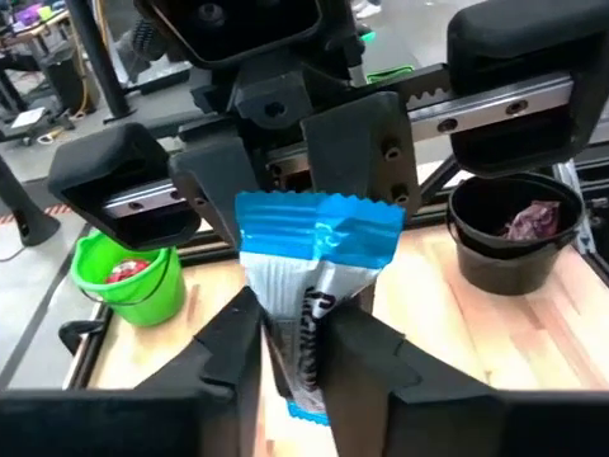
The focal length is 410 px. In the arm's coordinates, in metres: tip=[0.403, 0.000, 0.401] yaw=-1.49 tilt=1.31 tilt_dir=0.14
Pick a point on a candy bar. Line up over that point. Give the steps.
Candy bar: at (315, 272)
Going straight down, the gripper lands at: (286, 304)
Error right in the image ≈ 0.010 m
Error up in the image ≈ -0.015 m, ignoring height (the point only appears above the landing spot because of the viewpoint)
Image right, in the arm's axes = (cos(yaw), sin(yaw)) = (cos(-1.49), sin(-1.49)) = (0.081, -0.997)
Image up, in the arm's axes = (-sin(yaw), cos(yaw)) = (0.997, 0.081)
Move = error right · image right + error up · image up = 0.010 · (0.081, -0.997) + (-0.015) · (0.997, 0.081) = (-0.014, -0.011) m
Goal = tip + move = (0.403, 0.000) + (-0.014, -0.011) = (0.389, -0.011) m
Distance to move = √((-0.014)² + (-0.011)²) = 0.018 m
Lined up before the move (within 0.02 m)? 0.018 < 0.02, so yes
